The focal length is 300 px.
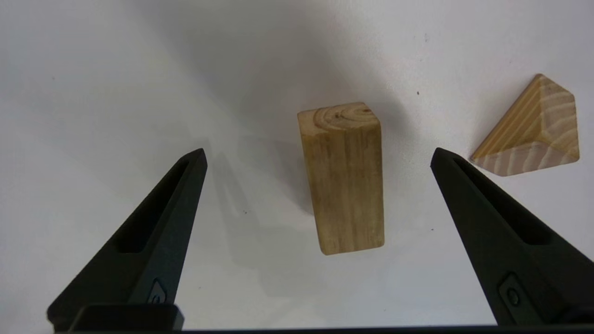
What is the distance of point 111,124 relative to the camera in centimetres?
13.1

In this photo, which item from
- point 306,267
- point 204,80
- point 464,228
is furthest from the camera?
point 306,267

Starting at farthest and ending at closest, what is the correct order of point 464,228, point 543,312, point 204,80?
point 204,80
point 464,228
point 543,312

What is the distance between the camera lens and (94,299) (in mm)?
63

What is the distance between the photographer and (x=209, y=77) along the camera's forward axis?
126 millimetres

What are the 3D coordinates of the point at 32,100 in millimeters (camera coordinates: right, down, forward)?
(-112, -29, 123)

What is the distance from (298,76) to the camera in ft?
0.42

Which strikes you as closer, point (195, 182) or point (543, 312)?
point (543, 312)

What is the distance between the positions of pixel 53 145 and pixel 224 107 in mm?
79

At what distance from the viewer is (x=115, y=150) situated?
0.450 ft

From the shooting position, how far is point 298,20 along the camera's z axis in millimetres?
118

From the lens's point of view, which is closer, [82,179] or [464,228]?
[464,228]

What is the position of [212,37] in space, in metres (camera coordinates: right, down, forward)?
(-0.035, -0.053, 0.118)

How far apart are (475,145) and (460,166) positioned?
54mm

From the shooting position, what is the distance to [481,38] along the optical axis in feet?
0.42

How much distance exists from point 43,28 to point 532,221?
0.582 ft

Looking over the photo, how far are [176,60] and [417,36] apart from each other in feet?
0.33

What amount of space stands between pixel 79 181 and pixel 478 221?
0.557 ft

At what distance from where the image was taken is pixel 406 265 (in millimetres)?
192

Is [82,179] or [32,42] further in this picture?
[82,179]

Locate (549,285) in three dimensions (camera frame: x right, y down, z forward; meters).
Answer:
(0.055, 0.026, 0.066)

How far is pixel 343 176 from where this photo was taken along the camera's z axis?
0.12m

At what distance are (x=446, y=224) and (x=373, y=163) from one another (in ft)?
0.29
